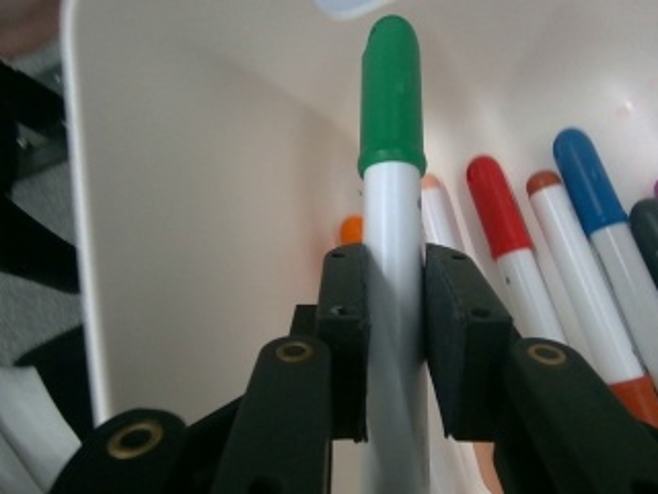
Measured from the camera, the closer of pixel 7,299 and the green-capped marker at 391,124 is the green-capped marker at 391,124.
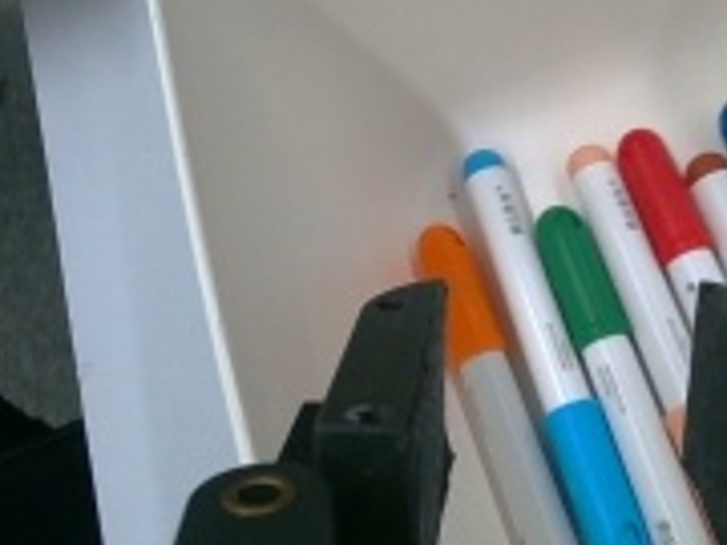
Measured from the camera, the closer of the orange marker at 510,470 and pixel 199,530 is pixel 199,530.
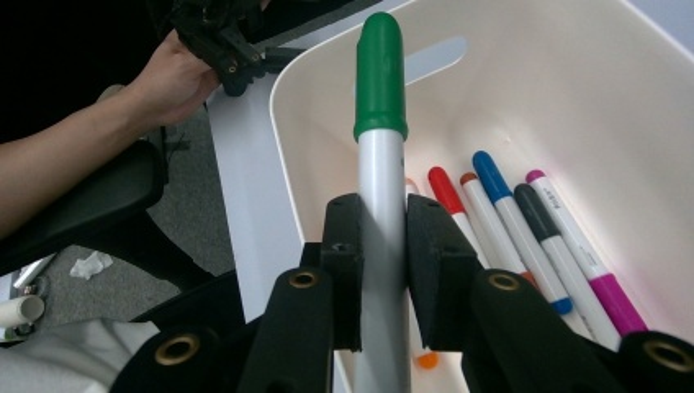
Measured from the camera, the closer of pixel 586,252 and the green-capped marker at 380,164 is the green-capped marker at 380,164.
